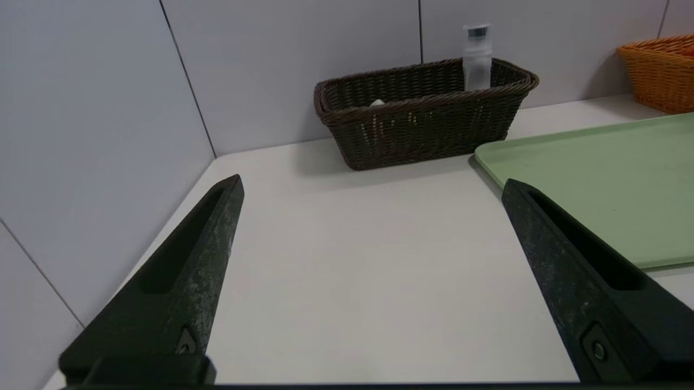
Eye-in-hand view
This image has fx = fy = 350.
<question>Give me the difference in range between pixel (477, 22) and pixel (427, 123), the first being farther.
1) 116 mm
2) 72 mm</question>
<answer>1)</answer>
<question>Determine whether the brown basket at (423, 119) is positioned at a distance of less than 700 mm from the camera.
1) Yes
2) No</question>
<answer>1)</answer>
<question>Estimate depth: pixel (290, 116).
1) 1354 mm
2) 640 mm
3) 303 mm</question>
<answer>2)</answer>
